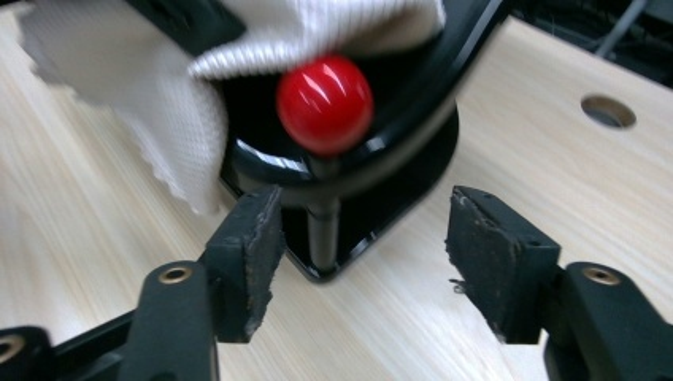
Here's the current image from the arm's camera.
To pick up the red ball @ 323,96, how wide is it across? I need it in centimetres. about 3 centimeters
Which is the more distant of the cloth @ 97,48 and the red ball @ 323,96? the cloth
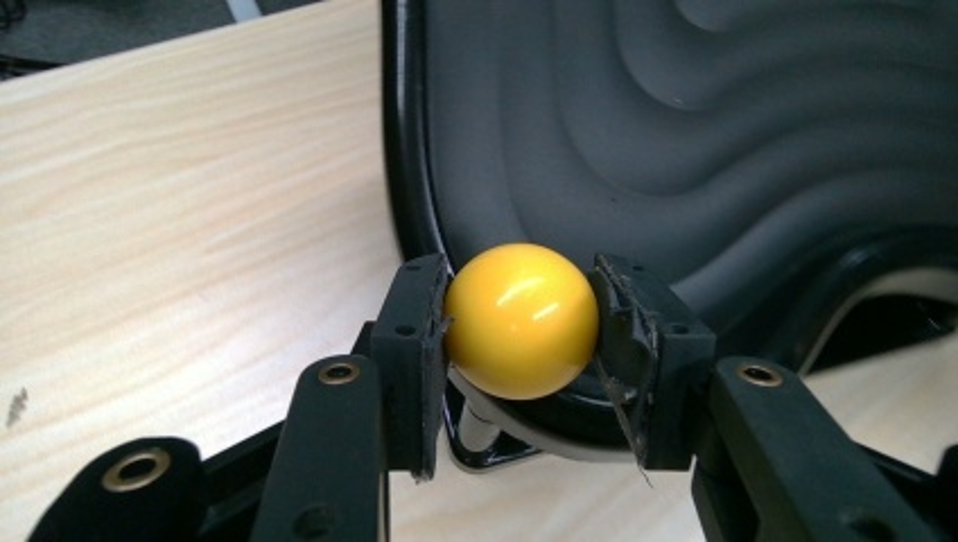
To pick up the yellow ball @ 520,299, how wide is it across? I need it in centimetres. about 3 centimeters
